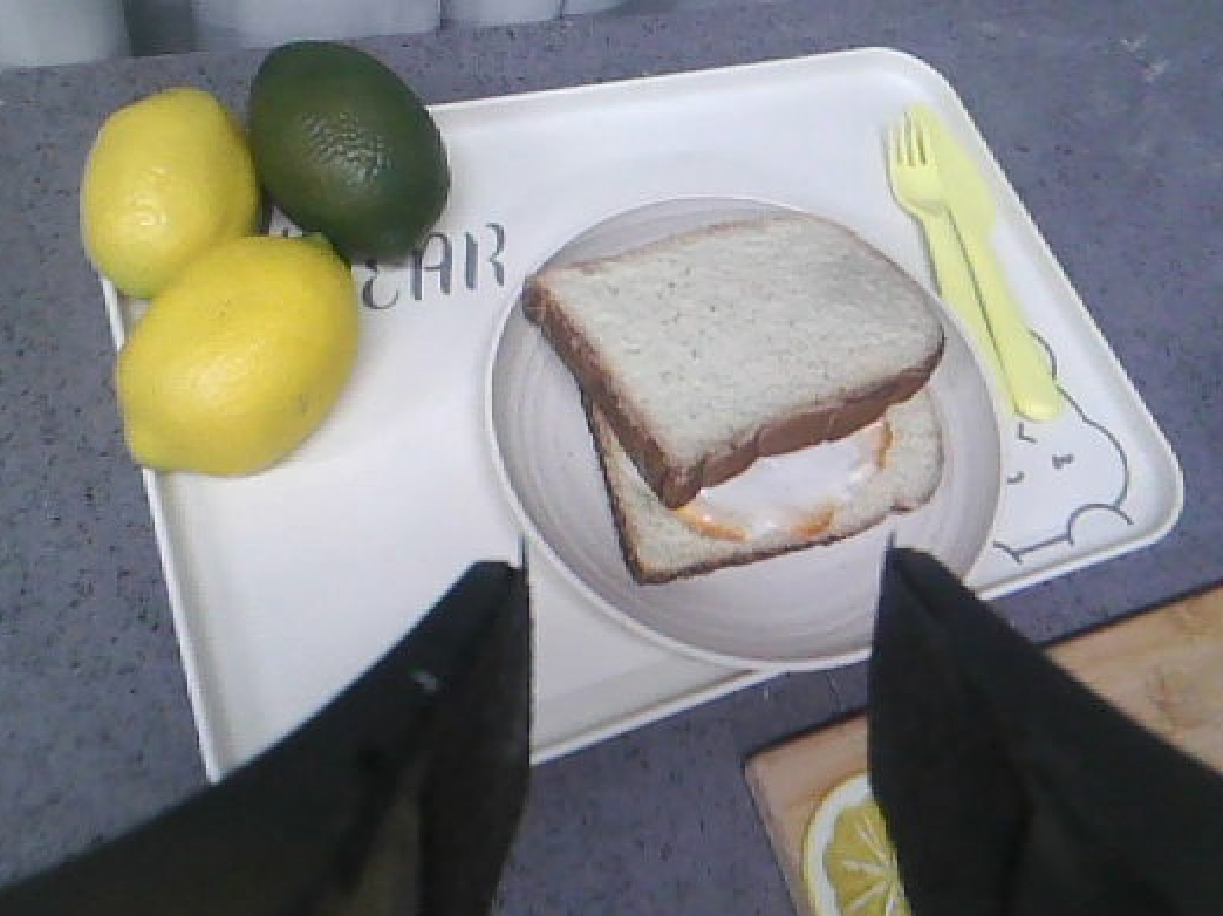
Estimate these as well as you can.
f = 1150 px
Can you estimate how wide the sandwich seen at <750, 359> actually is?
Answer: 135 millimeters
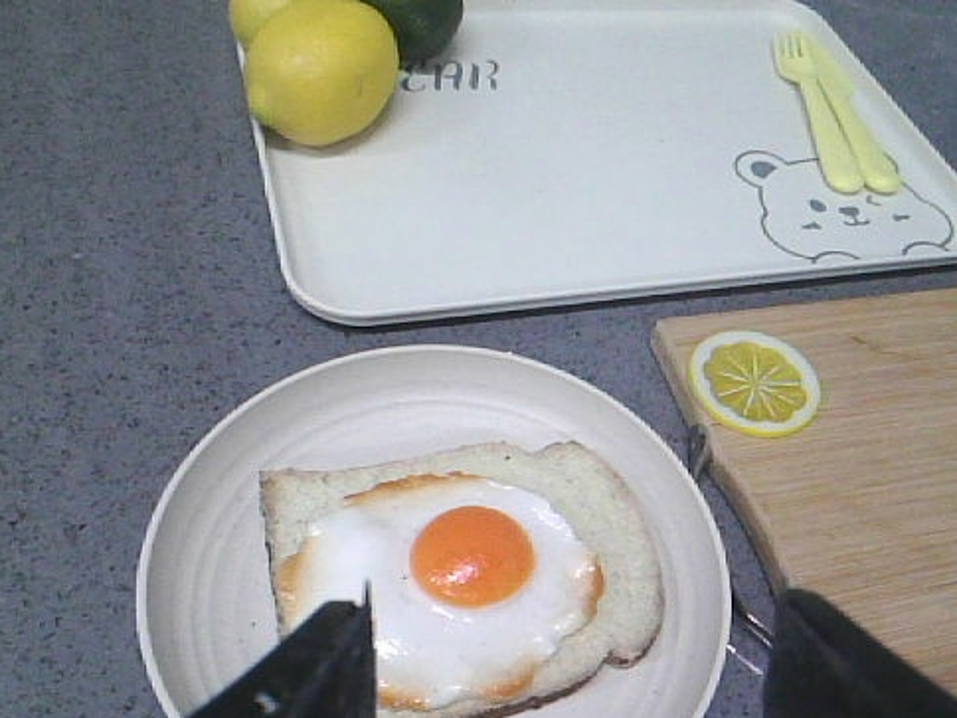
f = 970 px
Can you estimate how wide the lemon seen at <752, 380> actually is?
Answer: 58 millimeters
